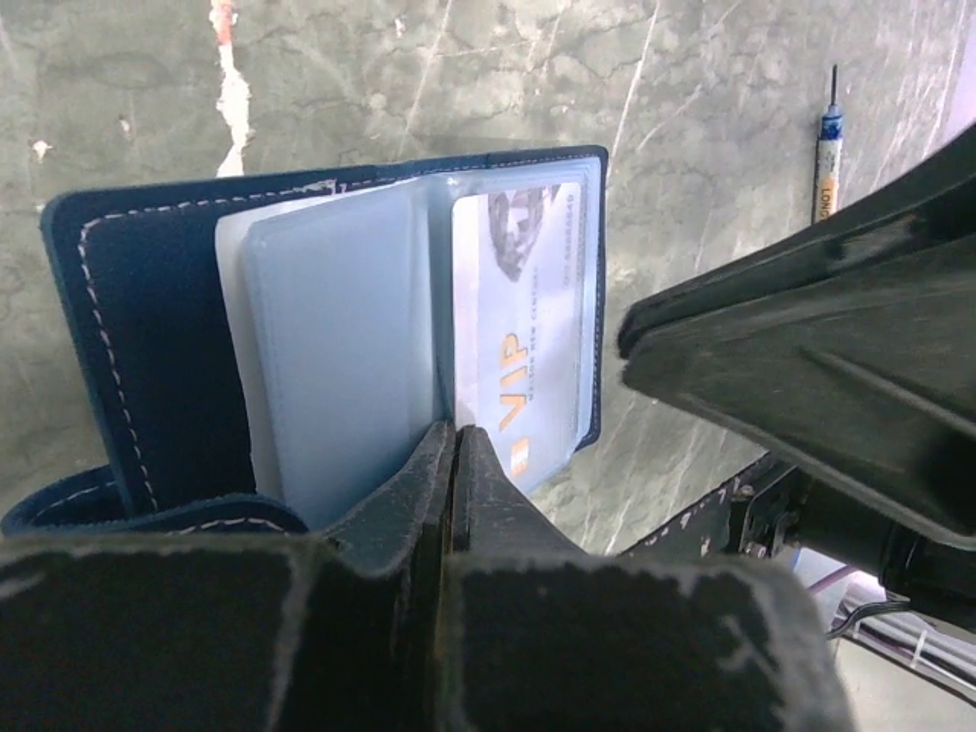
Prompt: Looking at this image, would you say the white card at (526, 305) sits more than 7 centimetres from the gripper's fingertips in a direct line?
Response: No.

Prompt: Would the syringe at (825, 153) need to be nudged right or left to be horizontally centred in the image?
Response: Left.

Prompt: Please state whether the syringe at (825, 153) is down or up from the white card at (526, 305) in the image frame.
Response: Up.

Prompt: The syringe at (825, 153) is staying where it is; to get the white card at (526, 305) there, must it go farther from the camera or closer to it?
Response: Farther.

